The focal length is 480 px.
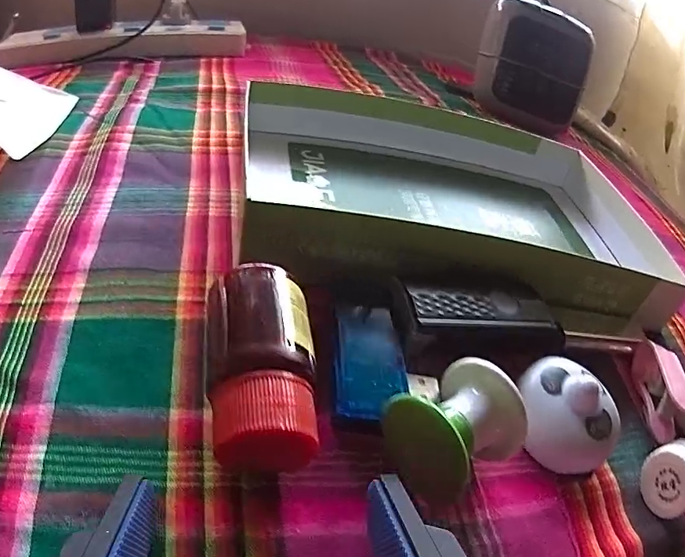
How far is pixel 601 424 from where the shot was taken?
148mm

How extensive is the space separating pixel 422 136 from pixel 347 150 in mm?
55

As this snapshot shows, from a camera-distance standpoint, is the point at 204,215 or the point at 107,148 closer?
the point at 204,215

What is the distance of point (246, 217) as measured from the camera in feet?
0.55

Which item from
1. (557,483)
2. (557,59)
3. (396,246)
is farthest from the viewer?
(557,59)

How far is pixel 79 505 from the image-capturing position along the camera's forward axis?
0.10 meters

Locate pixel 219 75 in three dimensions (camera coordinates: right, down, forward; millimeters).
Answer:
(-95, -173, 372)

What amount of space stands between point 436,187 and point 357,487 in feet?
0.65

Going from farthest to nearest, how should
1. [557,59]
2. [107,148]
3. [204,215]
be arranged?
[557,59]
[107,148]
[204,215]

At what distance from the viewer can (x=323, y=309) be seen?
18.3 centimetres

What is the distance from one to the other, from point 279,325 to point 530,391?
93 mm

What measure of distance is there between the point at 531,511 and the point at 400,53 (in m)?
0.60

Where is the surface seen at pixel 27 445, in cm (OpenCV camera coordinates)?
(-9.1, 4.6, 11.1)

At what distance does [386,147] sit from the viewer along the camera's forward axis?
0.31 metres

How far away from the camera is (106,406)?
0.13 m

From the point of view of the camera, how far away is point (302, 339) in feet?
0.43

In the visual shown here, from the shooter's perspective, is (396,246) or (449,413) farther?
(396,246)

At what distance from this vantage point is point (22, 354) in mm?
135

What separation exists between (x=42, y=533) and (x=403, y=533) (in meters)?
0.09

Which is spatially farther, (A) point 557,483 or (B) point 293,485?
(A) point 557,483

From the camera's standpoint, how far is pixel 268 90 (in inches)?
10.98

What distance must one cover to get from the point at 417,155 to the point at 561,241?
0.11m

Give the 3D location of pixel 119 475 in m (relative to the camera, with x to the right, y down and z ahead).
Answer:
(-0.060, 0.053, 0.114)
